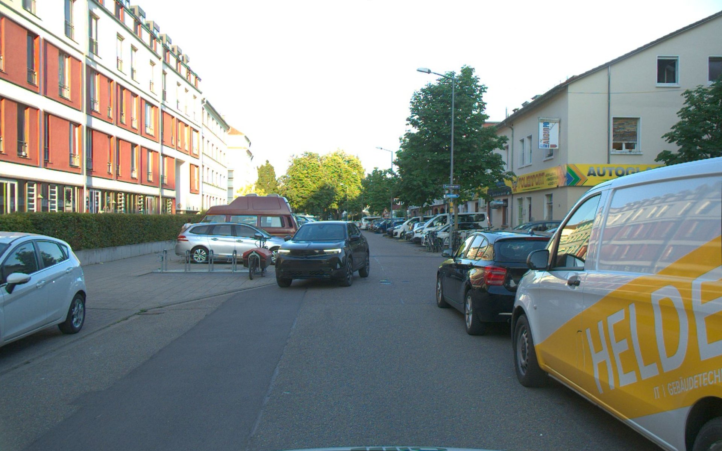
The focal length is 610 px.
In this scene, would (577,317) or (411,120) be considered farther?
(411,120)

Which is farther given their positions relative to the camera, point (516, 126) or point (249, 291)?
point (516, 126)

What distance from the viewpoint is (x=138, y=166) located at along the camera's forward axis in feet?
148

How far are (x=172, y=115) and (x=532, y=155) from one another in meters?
32.8

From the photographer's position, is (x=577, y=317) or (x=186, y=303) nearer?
(x=577, y=317)

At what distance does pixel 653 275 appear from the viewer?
11.8ft

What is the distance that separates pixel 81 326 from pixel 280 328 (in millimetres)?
3077

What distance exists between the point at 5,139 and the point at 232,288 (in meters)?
19.1

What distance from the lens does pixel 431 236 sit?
3105 centimetres

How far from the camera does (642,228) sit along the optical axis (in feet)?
12.6

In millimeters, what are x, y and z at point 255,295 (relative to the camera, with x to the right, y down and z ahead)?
(-2441, 1538, 13271)

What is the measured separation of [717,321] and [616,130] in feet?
97.5

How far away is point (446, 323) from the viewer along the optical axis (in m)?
9.51

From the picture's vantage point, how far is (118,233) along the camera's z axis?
23035 millimetres

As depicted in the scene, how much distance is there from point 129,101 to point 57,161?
39.4ft

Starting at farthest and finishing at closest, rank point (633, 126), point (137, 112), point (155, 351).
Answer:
point (137, 112), point (633, 126), point (155, 351)

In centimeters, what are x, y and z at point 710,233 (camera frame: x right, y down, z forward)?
(177, 6, 313)

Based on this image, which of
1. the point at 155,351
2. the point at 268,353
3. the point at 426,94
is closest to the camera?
the point at 268,353

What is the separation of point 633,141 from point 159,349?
92.3ft

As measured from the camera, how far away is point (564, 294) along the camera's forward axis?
4.93 meters

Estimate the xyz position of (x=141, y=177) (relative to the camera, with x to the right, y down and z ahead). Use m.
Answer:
(-17.02, -3.16, 45.96)

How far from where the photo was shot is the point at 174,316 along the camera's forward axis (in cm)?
1073

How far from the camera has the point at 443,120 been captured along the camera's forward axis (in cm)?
3230
